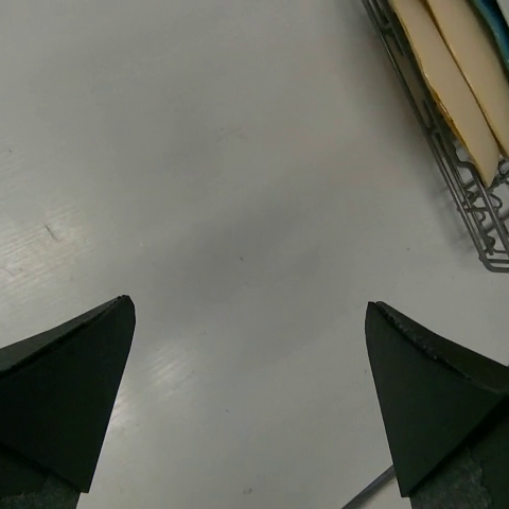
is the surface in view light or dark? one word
Light

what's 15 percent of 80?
15 percent of 80 is 12.

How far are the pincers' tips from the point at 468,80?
24.6 centimeters

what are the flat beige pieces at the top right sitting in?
They're sitting in a dark metal wire rack.

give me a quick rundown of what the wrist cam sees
The view is mostly a scuffed, pale grey surface with a few small marks and soft reflections. A wire rack holding flat beige pieces is at the top right, and part of a dark cable or rod shows near the bottom. Two dark gripper fingers come in from the lower left and lower right.

